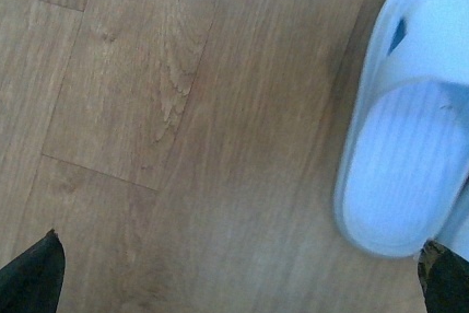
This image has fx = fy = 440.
Tell me which way, left or right, the TCP should go for the pale blue slide at [394, 169]. right
Find the depth of the pale blue slide at [394, 169]. (in m) 0.319 metres
